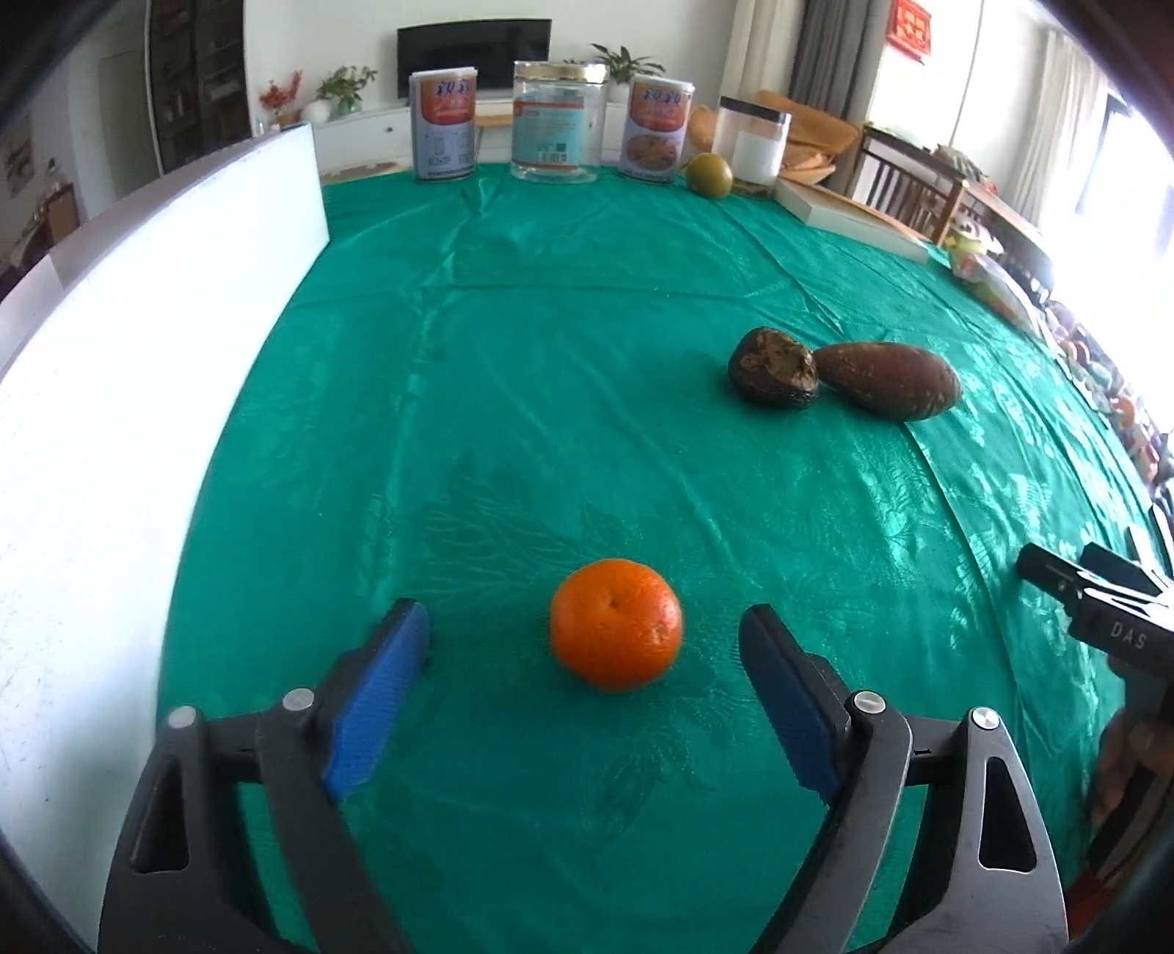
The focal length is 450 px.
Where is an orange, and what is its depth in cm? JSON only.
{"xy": [617, 624], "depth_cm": 9.9}
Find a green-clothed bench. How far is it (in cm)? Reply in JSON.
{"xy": [588, 366], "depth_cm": 18.9}
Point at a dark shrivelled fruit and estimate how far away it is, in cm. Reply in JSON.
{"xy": [775, 366], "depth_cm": 17.0}
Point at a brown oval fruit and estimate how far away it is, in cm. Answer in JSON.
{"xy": [888, 377], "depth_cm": 17.4}
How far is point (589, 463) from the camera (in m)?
0.158
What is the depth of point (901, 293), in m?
0.315
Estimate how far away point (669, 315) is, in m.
0.222
